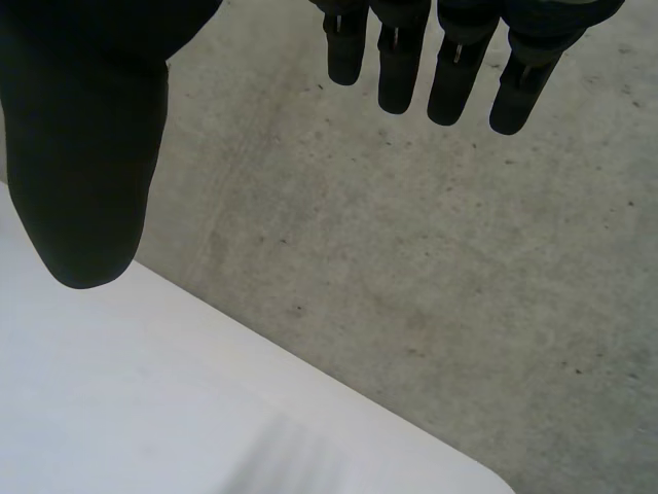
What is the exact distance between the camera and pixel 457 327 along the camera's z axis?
651 millimetres

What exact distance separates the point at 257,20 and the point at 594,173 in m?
0.589

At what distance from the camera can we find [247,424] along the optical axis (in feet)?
1.536

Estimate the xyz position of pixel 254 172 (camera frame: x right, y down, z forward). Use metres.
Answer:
(-0.123, -0.123, 0.701)

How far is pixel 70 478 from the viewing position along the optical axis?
311mm

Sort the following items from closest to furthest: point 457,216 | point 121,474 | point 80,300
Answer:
point 121,474, point 80,300, point 457,216

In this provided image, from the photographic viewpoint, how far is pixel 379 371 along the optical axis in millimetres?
681

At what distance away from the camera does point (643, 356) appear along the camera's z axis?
598 mm

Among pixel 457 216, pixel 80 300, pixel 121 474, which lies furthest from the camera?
pixel 457 216

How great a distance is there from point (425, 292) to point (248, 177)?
35.7cm

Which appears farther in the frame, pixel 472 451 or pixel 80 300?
pixel 472 451

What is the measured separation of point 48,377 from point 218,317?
0.320 m

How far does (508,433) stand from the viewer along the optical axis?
2.118 feet

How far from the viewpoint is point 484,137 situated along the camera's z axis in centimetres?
62.2

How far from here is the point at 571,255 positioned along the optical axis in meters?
0.609

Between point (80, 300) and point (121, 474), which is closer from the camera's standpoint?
point (121, 474)

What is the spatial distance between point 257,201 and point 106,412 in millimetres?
406

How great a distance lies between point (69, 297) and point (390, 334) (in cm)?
47.6

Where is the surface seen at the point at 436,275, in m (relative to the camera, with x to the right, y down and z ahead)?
(0.178, 0.051, 0.651)

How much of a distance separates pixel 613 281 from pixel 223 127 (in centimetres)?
67.0

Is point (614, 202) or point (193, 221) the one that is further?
point (193, 221)

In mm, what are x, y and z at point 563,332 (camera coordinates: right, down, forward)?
(367, 137, 618)

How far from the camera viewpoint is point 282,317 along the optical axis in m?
0.709
